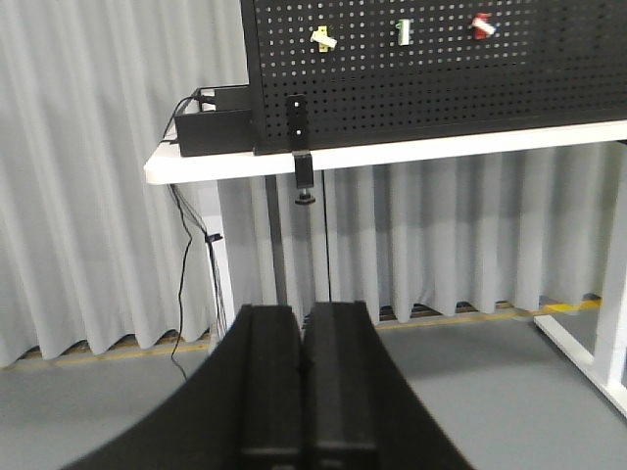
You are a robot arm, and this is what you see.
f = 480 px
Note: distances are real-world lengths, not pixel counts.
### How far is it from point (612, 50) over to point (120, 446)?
About 0.96 metres

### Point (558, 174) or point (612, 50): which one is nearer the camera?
Point (612, 50)

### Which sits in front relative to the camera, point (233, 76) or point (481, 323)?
Point (233, 76)

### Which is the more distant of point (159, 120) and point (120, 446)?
Point (159, 120)

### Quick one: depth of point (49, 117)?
About 1.43 metres

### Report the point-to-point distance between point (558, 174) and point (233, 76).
About 1.12 metres

